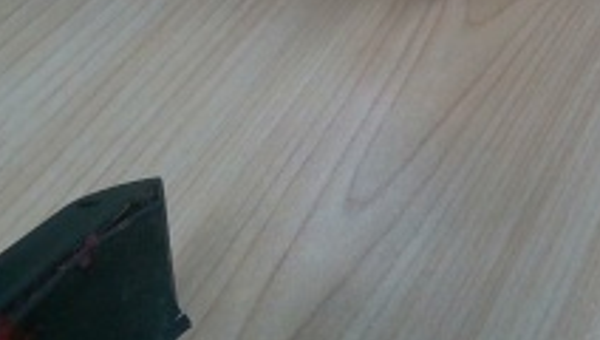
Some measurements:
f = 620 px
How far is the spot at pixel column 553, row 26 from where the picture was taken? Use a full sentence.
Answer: The spot at pixel column 553, row 26 is at a depth of 14.6cm.
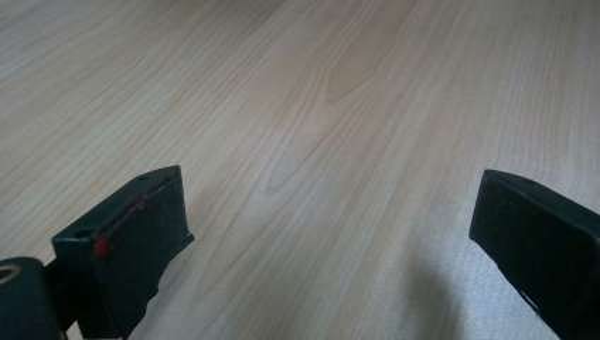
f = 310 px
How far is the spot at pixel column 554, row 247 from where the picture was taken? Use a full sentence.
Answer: The spot at pixel column 554, row 247 is at a depth of 6.5cm.
